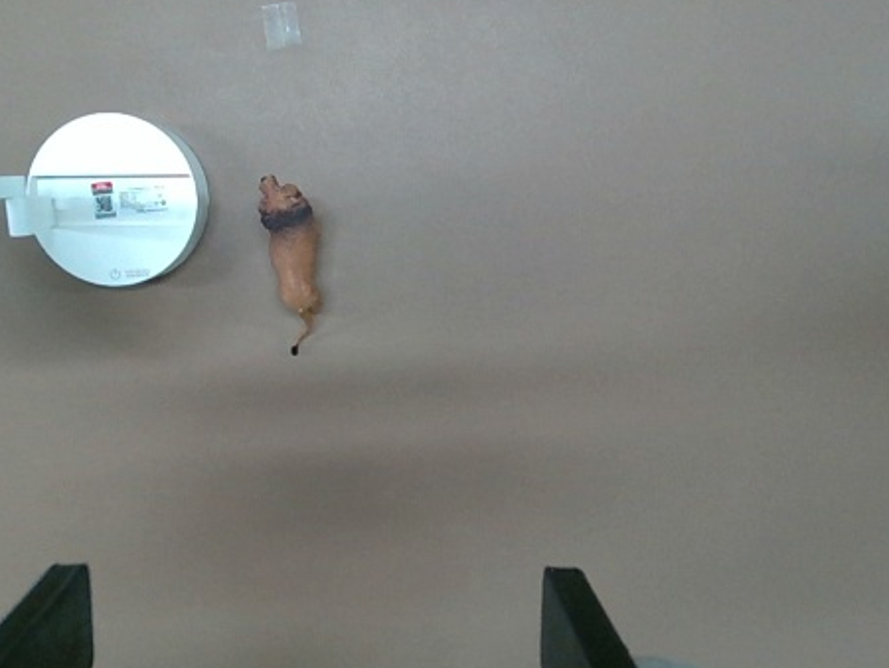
gripper to the lion: go left or go right?
=> left
How much up-down offset separates the lion from the TCP's approach line in the tool frame? Use m. Positive means up.
=> 0.054
how much further does the gripper need to advance to be level with the lion
Use m.
=> 0.347
